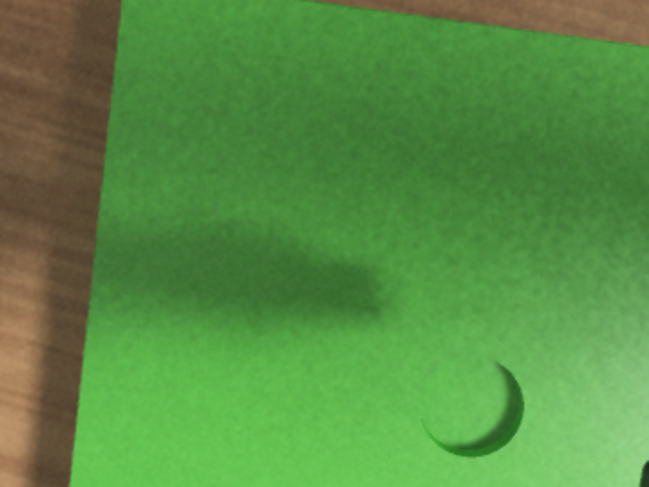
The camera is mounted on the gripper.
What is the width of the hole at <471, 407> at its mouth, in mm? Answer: ~22 millimetres
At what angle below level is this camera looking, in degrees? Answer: ~85°
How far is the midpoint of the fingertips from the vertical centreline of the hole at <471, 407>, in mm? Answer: ~36 millimetres
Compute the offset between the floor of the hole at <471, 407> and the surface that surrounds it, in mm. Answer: ~6 millimetres
